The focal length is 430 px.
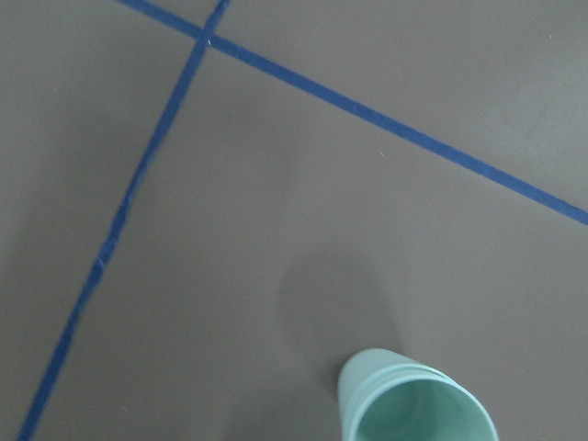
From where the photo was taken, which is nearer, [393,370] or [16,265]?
[393,370]

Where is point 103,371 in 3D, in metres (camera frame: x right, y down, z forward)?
(-0.138, 0.108, 0.309)

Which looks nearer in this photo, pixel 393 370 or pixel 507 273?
pixel 393 370

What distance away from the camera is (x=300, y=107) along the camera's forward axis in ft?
1.062

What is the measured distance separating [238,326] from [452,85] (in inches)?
9.67

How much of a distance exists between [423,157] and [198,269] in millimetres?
189

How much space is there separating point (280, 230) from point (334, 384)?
0.398 ft

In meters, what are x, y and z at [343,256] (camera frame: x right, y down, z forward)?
(0.037, 0.026, 0.320)

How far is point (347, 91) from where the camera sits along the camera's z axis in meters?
0.327

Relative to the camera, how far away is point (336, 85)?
327 mm

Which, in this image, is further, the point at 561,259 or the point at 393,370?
the point at 561,259

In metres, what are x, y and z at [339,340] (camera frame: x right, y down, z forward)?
(0.034, 0.088, 0.318)

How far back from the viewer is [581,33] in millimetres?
336

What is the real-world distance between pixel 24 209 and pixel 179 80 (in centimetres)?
14.9

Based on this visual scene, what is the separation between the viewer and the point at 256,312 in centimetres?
31.6

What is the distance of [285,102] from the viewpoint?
1.062ft

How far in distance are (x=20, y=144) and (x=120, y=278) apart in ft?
0.411

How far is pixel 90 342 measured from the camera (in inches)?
12.17

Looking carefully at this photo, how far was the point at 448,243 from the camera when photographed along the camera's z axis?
324 millimetres

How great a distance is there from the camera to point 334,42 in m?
0.328

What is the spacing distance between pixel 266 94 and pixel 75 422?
10.95 inches
